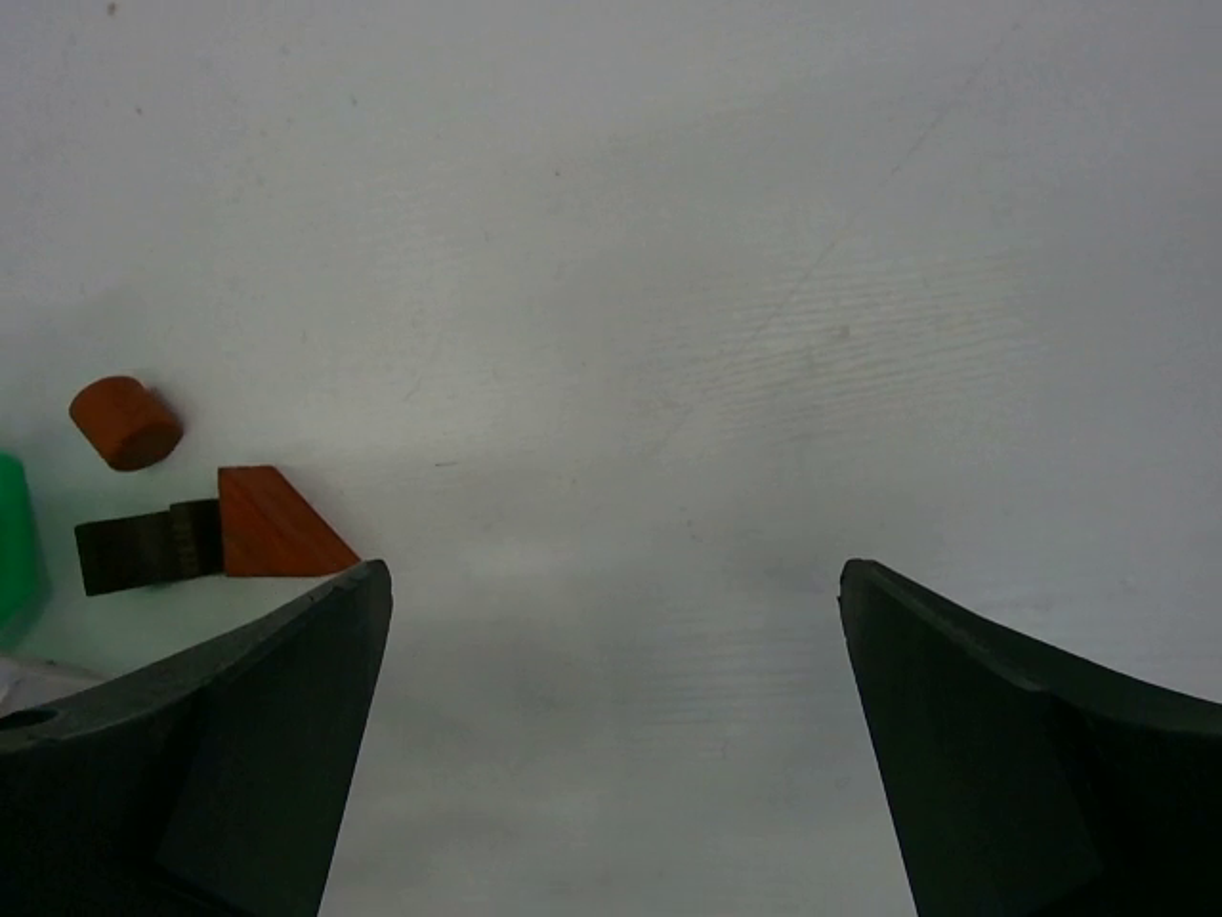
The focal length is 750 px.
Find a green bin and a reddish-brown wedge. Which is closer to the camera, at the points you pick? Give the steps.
Green bin: at (16, 545), depth ≈ 32.3 cm
Reddish-brown wedge: at (277, 526), depth ≈ 27.4 cm
Compare the depths: 27.4 < 32.3
Closer: reddish-brown wedge
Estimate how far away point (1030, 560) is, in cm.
23.0
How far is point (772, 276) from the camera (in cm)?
24.6
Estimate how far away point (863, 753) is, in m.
0.245
